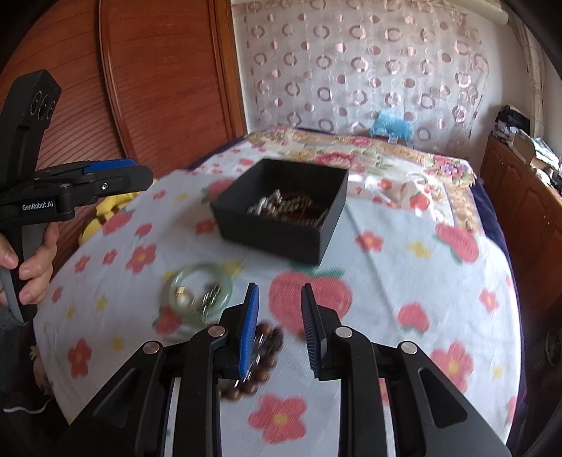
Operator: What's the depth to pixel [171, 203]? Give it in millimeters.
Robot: 350 millimeters
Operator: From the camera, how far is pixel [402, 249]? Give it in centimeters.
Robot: 22.6 centimeters
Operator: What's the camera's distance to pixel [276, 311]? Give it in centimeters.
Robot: 19.1 centimeters
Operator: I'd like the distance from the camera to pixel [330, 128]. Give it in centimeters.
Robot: 185.4 centimeters
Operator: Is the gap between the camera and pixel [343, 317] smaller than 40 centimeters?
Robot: yes
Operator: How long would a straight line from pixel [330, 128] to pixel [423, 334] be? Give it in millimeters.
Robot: 2076 millimeters
